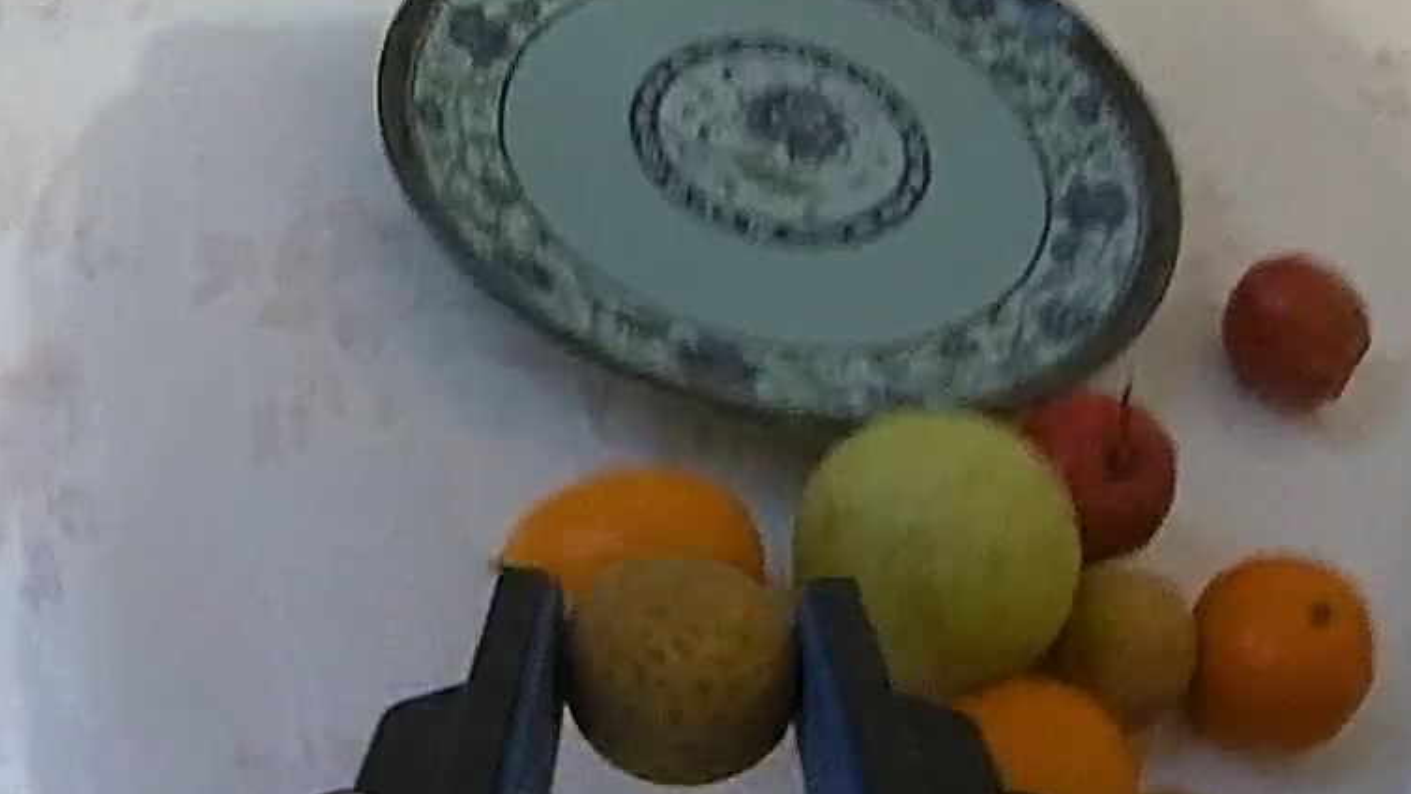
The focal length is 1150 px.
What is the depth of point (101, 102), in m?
0.239
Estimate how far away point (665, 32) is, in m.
0.267
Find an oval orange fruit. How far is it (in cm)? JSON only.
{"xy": [1290, 650], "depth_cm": 15.9}
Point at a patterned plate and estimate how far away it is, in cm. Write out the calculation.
Location: (770, 143)
Opposite edges: (395, 19), (1167, 276)
Size in pixels = sqrt((1167 - 395)^2 + (276 - 19)^2) = 814 px
True size ≈ 17.2 cm
Depth = focal length * true size / size in pixels = 1150 * 17.2 / 814 = 24.3 cm
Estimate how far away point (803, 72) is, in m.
0.266
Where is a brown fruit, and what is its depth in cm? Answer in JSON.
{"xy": [1123, 641], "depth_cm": 16.5}
